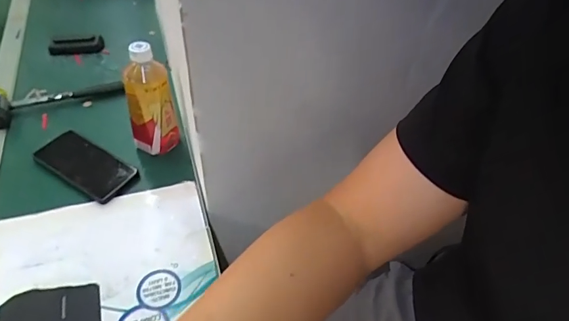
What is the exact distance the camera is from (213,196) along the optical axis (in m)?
0.616

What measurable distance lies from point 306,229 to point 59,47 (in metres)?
0.788

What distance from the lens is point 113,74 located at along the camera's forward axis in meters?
0.855

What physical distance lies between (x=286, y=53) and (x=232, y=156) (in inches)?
7.60

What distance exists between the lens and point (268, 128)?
22.07 inches

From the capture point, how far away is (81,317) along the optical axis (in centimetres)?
50.7

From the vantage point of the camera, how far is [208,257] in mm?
575

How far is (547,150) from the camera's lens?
0.927 feet

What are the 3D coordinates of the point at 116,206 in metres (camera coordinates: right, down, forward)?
(-0.252, 0.070, 0.621)

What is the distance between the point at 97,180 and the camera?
2.097 feet

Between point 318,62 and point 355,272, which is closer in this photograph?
point 355,272

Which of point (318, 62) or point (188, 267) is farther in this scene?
point (188, 267)

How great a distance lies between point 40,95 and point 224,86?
1.639ft

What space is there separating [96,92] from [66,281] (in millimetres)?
373

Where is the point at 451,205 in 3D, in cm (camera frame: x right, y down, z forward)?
(12.3, 3.3, 30.4)

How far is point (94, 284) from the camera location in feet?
1.753

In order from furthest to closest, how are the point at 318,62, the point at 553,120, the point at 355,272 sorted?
the point at 318,62 > the point at 355,272 > the point at 553,120

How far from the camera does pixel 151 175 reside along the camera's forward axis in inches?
26.33

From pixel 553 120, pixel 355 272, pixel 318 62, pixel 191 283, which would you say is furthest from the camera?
pixel 191 283

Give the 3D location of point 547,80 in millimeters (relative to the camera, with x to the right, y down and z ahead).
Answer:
(165, -50, 259)

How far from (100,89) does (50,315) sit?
422mm

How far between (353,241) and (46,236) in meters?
0.468

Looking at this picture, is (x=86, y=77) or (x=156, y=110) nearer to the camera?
(x=156, y=110)
